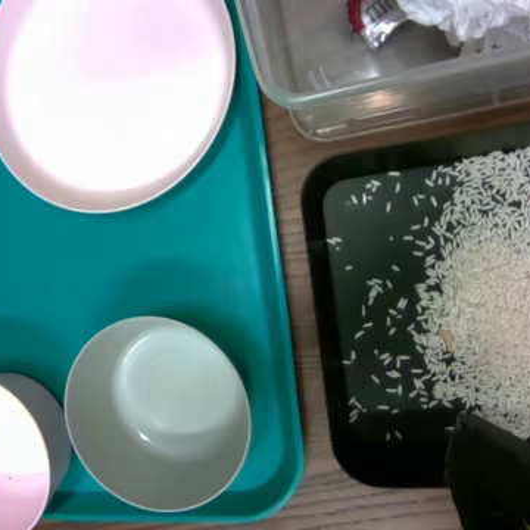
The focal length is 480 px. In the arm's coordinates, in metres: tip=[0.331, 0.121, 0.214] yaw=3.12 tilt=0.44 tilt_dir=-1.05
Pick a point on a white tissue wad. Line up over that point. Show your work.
White tissue wad: at (483, 24)
Where the gripper would land: (299, 300)
Offset right in the image ≈ 0.088 m
Offset up in the image ≈ 0.142 m
Image right, in the arm's axes = (cos(yaw), sin(yaw)) = (cos(3.12), sin(3.12)) = (-1.000, 0.022)
Image up, in the arm's axes = (-sin(yaw), cos(yaw)) = (-0.022, -1.000)
Move = offset right · image right + offset up · image up = 0.088 · (-1.000, 0.022) + 0.142 · (-0.022, -1.000) = (-0.091, -0.140) m
Target = tip + move = (0.331, 0.121) + (-0.091, -0.140) = (0.240, -0.019) m
Length of the move = √((-0.091)² + (-0.140)²) = 0.167 m
Already lined up (within 0.02 m)? 0.167 ≥ 0.02, so no
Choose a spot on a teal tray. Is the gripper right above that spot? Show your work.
Teal tray: at (59, 271)
Where the gripper would land: (299, 300)
Offset right in the image ≈ -0.176 m
Offset up in the image ≈ 0.014 m
Image right, in the arm's axes = (cos(yaw), sin(yaw)) = (cos(3.12), sin(3.12)) = (-1.000, 0.022)
Image up, in the arm's axes = (-sin(yaw), cos(yaw)) = (-0.022, -1.000)
Move = offset right · image right + offset up · image up = -0.176 · (-1.000, 0.022) + 0.014 · (-0.022, -1.000) = (0.176, -0.018) m
Target = tip + move = (0.331, 0.121) + (0.176, -0.018) = (0.507, 0.103) m
Length of the move = √(0.176² + (-0.018)²) = 0.177 m
Lined up (within 0.02 m)? 0.177 ≥ 0.02, so no
